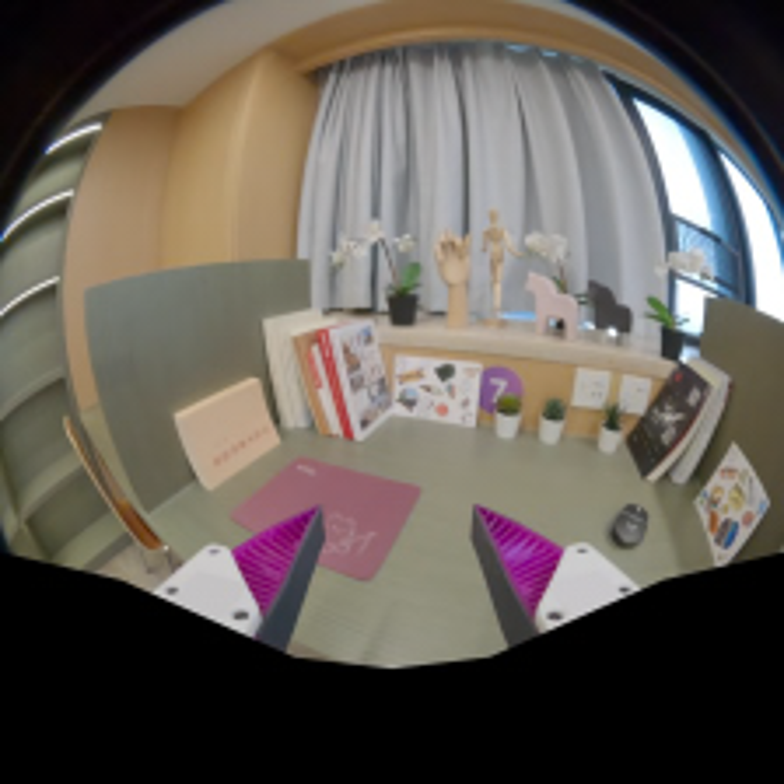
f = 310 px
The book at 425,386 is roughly 13.5 centimeters across.
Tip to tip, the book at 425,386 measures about 19.6 centimeters.
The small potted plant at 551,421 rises 9.2 centimeters from the table.
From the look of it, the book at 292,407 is 69.6 centimeters from the camera.
